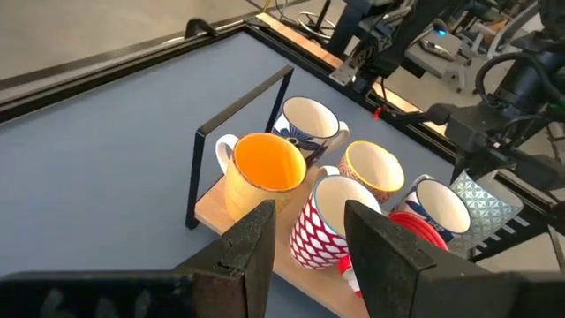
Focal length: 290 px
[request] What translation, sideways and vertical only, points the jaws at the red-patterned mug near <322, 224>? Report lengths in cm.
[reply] 2.8 centimetres right; 10.5 centimetres down
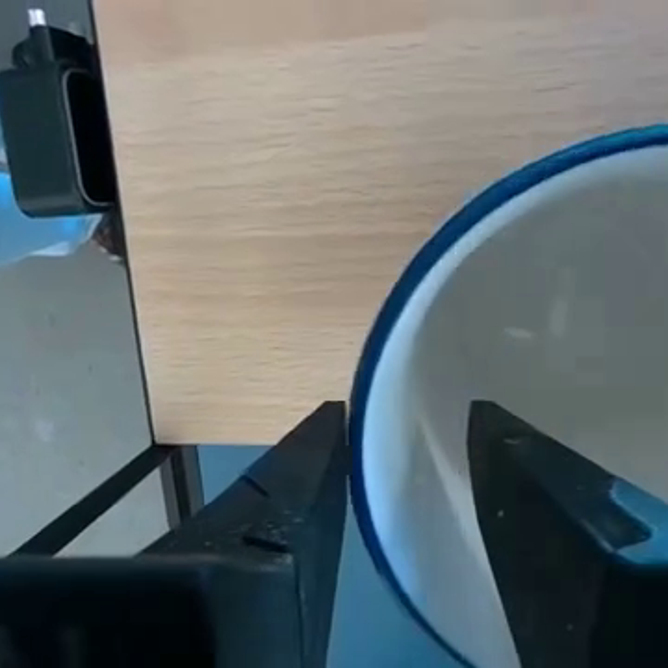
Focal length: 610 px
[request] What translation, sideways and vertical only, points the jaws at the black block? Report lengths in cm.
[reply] 10.3 centimetres left; 5.5 centimetres up
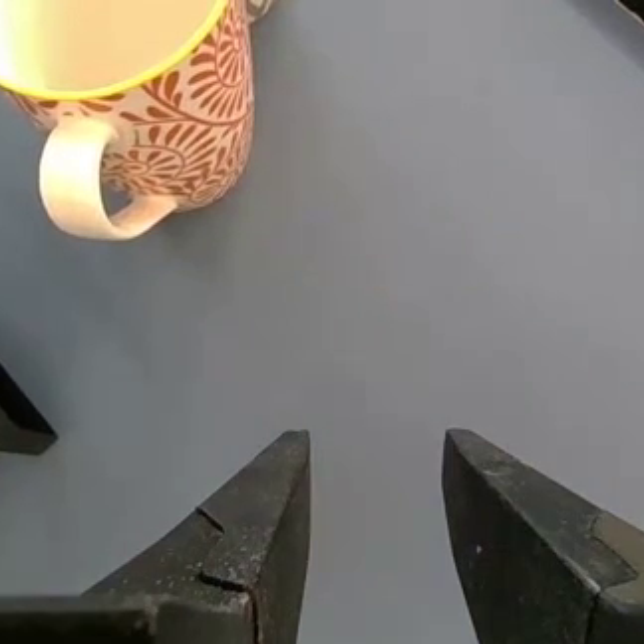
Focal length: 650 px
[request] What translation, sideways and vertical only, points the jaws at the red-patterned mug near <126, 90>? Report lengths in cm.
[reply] 6.7 centimetres left; 6.3 centimetres up
